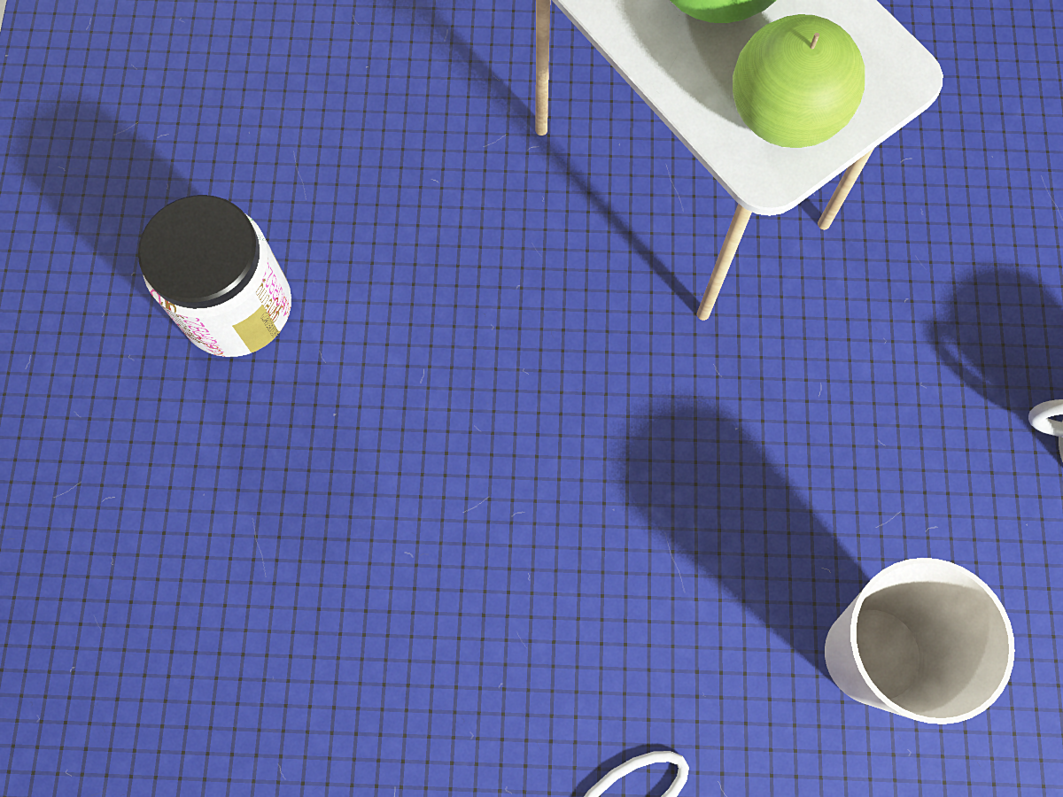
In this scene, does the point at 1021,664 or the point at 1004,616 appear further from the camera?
the point at 1021,664

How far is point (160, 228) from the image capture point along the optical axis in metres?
0.722

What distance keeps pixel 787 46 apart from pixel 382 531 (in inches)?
15.97

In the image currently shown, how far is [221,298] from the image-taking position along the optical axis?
0.714m

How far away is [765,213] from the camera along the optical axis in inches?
24.37

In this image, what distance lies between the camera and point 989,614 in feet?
2.128

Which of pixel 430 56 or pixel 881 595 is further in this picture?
pixel 430 56

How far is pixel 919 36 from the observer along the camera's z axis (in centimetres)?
88.2

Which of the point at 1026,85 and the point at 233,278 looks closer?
the point at 233,278

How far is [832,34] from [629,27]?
0.125 m

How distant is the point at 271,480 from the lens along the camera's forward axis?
77.8cm

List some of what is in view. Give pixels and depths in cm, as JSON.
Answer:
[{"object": "jar", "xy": [214, 274], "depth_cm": 71.2}]

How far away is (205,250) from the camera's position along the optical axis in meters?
0.718

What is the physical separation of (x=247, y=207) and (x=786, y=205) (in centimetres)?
41.8

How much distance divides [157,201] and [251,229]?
160 millimetres

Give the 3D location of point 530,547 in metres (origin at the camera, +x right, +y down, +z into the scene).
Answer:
(-0.001, 0.101, 0.764)

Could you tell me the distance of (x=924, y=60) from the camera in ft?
2.104

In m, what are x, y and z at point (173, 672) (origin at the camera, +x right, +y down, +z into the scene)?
(-0.235, 0.180, 0.739)
